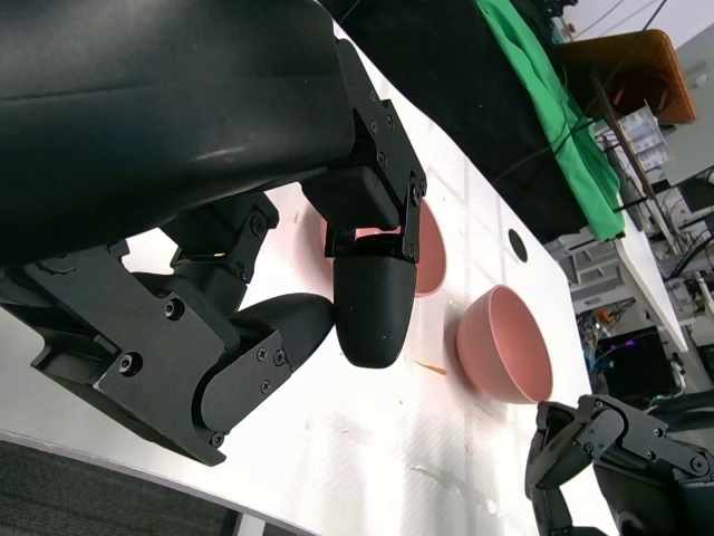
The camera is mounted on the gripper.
Input: What's the depth to the point at (5, 450) in mm? Tell me briefly.
Output: Estimated at 651 millimeters.
Input: Which of the point at (625, 346) or the point at (590, 30) is the shorter distance from the camera? Tell me briefly.
Output: Going with the point at (590, 30).
Input: distance the point at (312, 474) and the point at (590, 30)
Answer in mm. Tell me briefly.
Output: I'd say 1608 millimeters.
Input: quick q: the point at (616, 351) farther from cam than the point at (447, 211)?
Output: yes
Input: Guess how far the point at (312, 474) is from the lens. Answer in mm. Tell me briefly.
Output: It's about 265 millimeters away.
